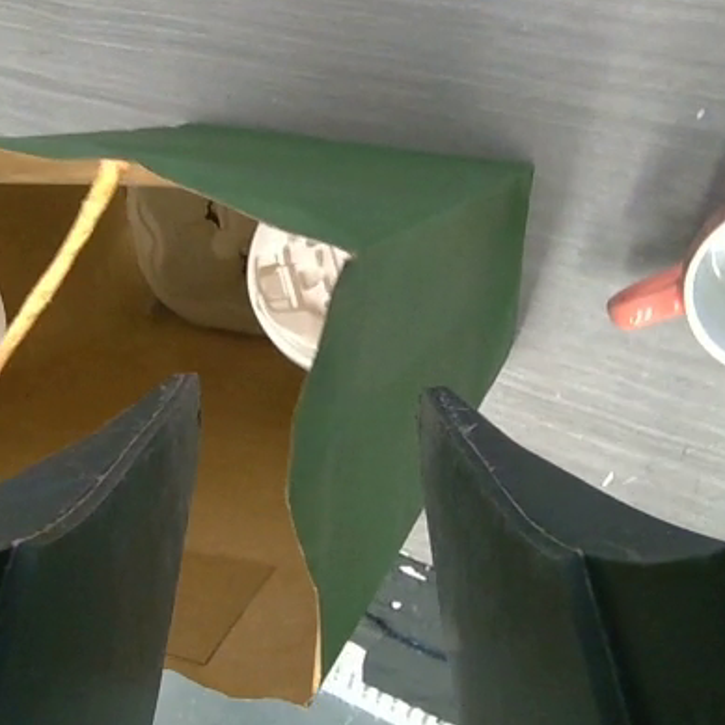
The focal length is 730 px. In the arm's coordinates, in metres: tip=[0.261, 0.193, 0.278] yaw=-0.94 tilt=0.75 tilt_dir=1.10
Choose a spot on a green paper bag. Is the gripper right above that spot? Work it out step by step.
Green paper bag: at (306, 502)
Spot straight below the gripper: (305, 402)
Error right in the picture ≈ 0.001 m
Error up in the picture ≈ -0.023 m
Picture right, in the arm's axes = (cos(yaw), sin(yaw)) = (cos(-0.94), sin(-0.94)) = (0.590, -0.808)
Picture up, in the arm's axes = (-sin(yaw), cos(yaw)) = (0.808, 0.590)
Move = error right · picture right + error up · picture up = 0.001 · (0.590, -0.808) + (-0.023) · (0.808, 0.590) = (-0.018, -0.014) m
New position = tip + move = (0.261, 0.193) + (-0.018, -0.014) = (0.243, 0.179) m
Distance to move = √((-0.018)² + (-0.014)²) = 0.023 m
Lined up (within 0.02 m)? 0.023 ≥ 0.02, so no
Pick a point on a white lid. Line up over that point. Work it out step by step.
White lid: at (293, 269)
Spot straight below the gripper: (305, 402)
Error right in the picture ≈ -0.063 m
Error up in the picture ≈ 0.004 m
Picture right, in the arm's axes = (cos(yaw), sin(yaw)) = (cos(-0.94), sin(-0.94)) = (0.590, -0.808)
Picture up, in the arm's axes = (-sin(yaw), cos(yaw)) = (0.808, 0.590)
Move = error right · picture right + error up · picture up = -0.063 · (0.590, -0.808) + 0.004 · (0.808, 0.590) = (-0.034, 0.053) m
New position = tip + move = (0.261, 0.193) + (-0.034, 0.053) = (0.227, 0.246) m
Distance to move = √((-0.034)² + 0.053²) = 0.063 m
Lined up before moving (within 0.02 m)? 0.063 ≥ 0.02, so no
